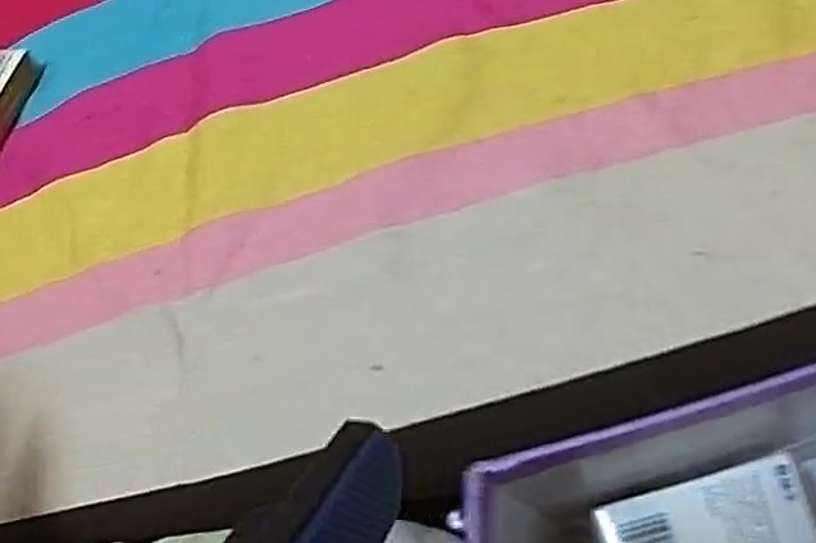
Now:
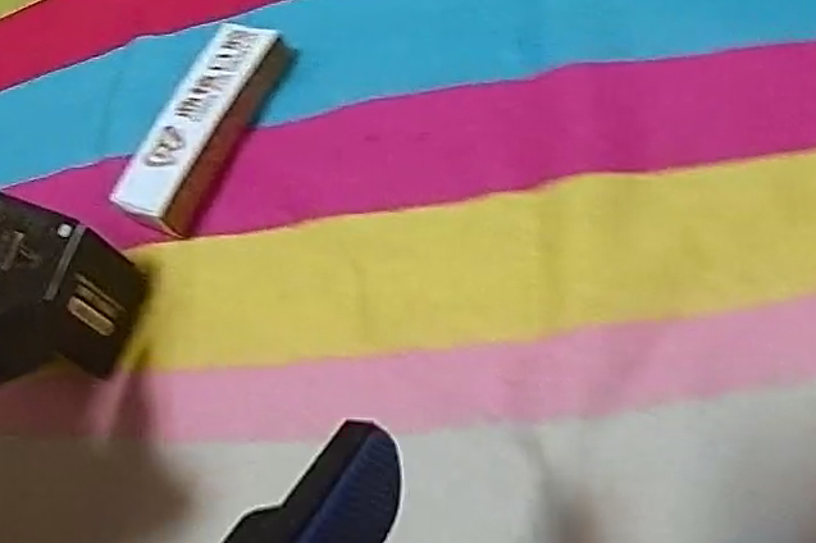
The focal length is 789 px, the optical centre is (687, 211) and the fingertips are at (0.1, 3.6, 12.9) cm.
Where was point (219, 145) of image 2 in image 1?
out of view
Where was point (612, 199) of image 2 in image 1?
[235, 125]
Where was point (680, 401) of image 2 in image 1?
[270, 267]
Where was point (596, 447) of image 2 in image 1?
[211, 312]
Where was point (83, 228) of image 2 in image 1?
out of view
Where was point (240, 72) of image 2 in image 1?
out of view
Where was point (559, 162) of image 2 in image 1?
[204, 106]
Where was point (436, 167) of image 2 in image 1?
[126, 128]
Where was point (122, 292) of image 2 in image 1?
out of view
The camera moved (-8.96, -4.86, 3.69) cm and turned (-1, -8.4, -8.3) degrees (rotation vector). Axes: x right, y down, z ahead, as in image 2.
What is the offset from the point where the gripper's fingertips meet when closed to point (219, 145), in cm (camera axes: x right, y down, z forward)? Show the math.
In image 1: out of view, so can't triangulate
Estimated depth ~ 22.5 cm
Right of the camera ~ -15.3 cm
Down from the camera ~ -2.2 cm
From the fingertips = (right, down, depth) - fingertips = (-15.3, -2.2, 22.5) - (0.1, 3.6, 12.9) = (-15.4, -5.8, 9.6) cm
Between the fingers? no
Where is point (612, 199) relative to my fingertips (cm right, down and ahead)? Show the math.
In image 1: (235, 125)
Lens distortion: too large to triangulate
Estimated depth ~ 21.5 cm
Right of the camera = (x - centre x) * depth / focal length = (612 - 687) * 21.5 / 789 = -2.0 cm
Down from the camera = (y - centre y) * depth / focal length = (199 - 211) * 21.5 / 789 = -0.3 cm
From the fingertips = (right, down, depth) - fingertips = (-2.0, -0.3, 21.5) - (0.1, 3.6, 12.9) = (-2.1, -3.9, 8.6) cm
Between the fingers? no
